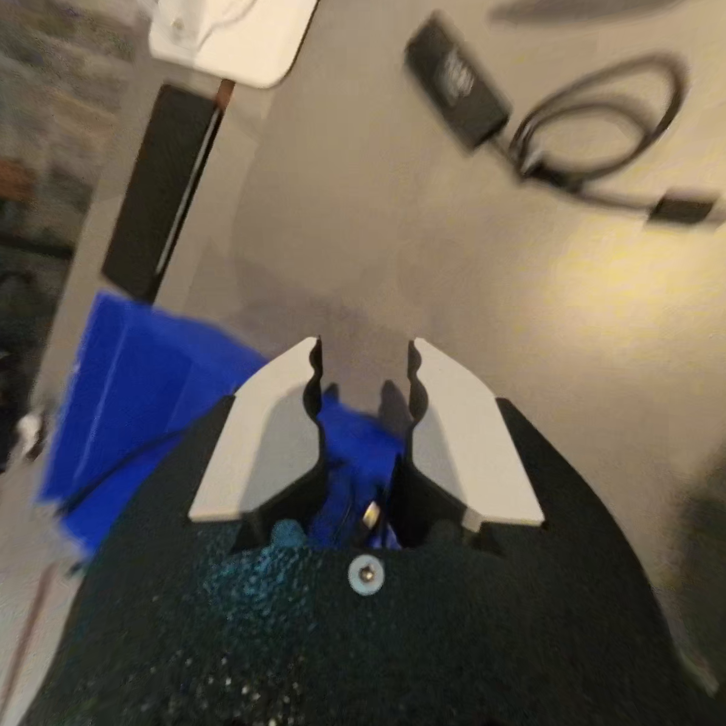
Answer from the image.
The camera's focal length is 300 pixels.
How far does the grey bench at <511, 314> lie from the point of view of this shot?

0.230 m

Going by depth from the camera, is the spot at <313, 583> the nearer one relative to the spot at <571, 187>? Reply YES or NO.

YES

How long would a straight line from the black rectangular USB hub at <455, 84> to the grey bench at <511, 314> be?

0.180 m

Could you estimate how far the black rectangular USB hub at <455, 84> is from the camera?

0.232 m

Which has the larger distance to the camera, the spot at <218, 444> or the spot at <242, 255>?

the spot at <242, 255>

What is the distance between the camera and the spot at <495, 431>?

0.082 m

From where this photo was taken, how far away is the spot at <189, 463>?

0.072 m

